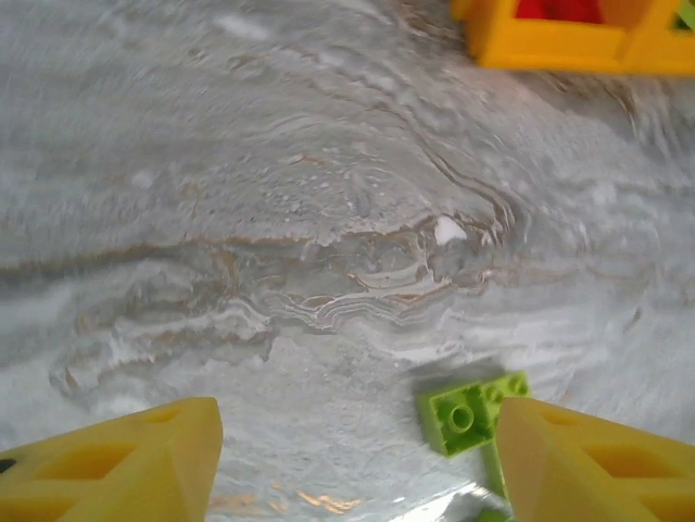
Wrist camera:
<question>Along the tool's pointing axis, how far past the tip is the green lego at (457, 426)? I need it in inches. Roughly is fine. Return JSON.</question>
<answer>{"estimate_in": 4}</answer>
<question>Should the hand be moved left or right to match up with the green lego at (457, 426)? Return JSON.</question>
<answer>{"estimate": "right"}</answer>
